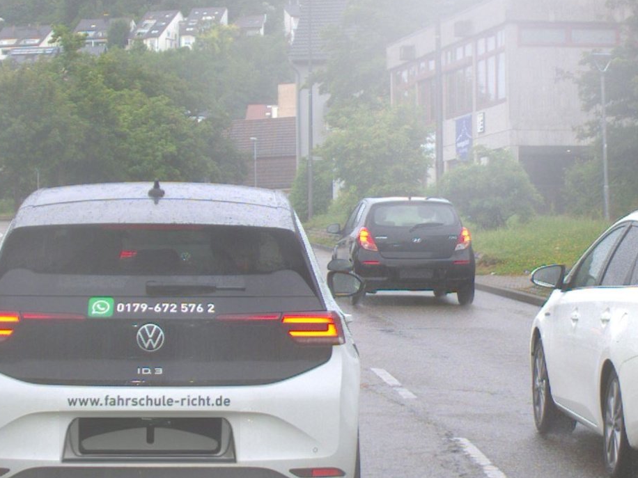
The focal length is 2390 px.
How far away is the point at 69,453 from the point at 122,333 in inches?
19.7

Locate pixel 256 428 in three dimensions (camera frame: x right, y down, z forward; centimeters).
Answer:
(-24, 73, 920)

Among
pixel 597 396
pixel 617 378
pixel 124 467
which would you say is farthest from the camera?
pixel 597 396

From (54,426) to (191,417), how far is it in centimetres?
53

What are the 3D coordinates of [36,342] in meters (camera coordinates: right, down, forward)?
(-1.10, 0.40, 9.25)

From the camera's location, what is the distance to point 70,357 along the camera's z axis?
9269 mm

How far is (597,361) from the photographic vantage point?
13.5 m

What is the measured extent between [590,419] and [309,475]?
4918 millimetres

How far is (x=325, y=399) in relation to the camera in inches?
366

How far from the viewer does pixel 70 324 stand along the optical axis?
9156 millimetres

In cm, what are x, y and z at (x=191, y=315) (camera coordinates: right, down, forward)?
(-49, 29, 926)

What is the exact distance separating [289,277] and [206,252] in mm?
339

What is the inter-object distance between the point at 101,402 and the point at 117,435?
14 centimetres

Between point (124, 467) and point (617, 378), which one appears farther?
point (617, 378)

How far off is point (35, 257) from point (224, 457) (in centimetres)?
112

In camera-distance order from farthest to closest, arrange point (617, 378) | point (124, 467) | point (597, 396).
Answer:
point (597, 396)
point (617, 378)
point (124, 467)

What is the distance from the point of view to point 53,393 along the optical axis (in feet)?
30.4

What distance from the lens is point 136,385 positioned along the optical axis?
921 cm

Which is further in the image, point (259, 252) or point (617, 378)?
point (617, 378)

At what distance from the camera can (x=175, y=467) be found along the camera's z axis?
360 inches

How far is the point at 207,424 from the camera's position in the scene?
918 centimetres

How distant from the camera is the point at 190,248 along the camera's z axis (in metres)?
9.35
